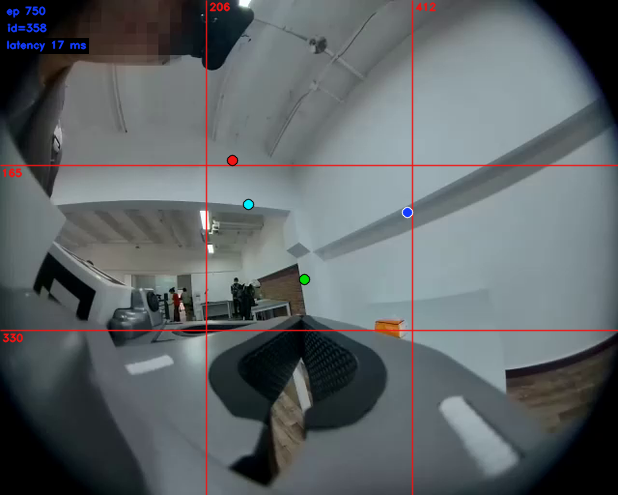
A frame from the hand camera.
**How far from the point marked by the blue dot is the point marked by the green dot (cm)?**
93.4 cm

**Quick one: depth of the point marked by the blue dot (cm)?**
57.7 cm

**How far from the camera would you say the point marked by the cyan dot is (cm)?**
109.7 cm

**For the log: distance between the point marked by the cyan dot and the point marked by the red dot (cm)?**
46.0 cm

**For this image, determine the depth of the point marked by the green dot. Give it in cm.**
123.8 cm

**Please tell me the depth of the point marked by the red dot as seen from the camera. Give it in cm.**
108.3 cm

